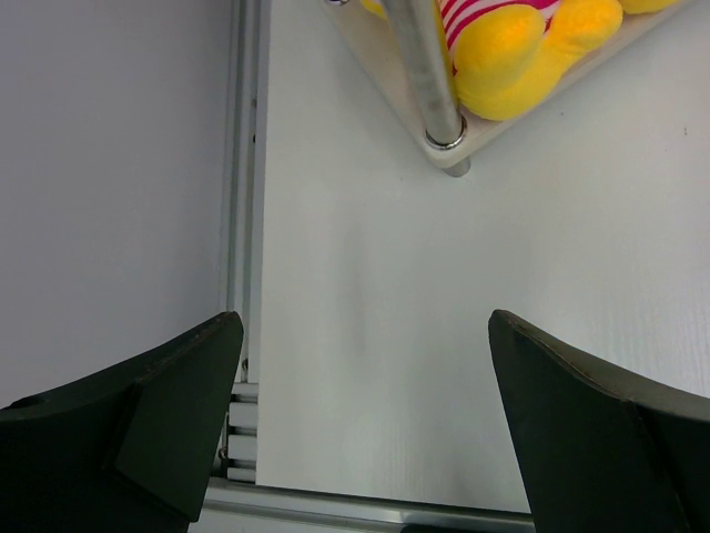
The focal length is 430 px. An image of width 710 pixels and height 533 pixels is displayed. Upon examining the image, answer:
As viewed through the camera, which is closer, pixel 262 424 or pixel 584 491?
pixel 584 491

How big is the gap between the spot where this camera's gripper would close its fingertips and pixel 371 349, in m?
0.221

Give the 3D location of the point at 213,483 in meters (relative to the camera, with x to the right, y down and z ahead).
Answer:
(-0.136, 0.200, 0.397)

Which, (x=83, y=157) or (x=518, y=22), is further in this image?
(x=83, y=157)

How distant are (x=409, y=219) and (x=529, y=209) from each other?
0.097 metres

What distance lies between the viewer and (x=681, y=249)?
0.997 feet

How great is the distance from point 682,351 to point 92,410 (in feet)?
1.145

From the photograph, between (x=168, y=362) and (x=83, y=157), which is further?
(x=83, y=157)

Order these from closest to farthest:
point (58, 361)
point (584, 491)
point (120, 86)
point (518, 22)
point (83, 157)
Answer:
point (584, 491), point (518, 22), point (58, 361), point (83, 157), point (120, 86)

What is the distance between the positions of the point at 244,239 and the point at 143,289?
0.111 m

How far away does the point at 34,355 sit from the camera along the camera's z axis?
0.286 metres

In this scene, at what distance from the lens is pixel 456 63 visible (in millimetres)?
239

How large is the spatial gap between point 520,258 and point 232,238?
0.290 m

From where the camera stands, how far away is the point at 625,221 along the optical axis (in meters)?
0.318

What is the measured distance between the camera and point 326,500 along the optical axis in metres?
0.355

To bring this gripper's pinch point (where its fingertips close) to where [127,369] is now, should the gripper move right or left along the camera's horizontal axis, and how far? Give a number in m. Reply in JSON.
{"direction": "left", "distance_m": 0.052}

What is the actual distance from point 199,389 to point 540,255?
28.8 centimetres

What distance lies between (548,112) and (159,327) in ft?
1.256

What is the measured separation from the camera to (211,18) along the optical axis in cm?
48.6

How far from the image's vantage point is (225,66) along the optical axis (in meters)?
0.503

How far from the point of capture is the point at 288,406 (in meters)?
0.380

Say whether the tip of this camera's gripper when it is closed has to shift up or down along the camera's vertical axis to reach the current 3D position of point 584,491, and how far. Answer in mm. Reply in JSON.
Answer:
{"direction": "down", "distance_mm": 25}

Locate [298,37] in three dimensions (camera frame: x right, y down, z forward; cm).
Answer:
(-6.3, -23.5, 44.0)

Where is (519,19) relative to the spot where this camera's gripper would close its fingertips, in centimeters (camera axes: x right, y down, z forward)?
(7.9, -14.3, 6.5)

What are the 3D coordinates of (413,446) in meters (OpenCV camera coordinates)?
(0.041, 0.142, 0.341)

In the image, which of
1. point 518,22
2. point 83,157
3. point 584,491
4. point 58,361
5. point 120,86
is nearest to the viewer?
point 584,491

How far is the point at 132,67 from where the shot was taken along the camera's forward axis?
376 millimetres
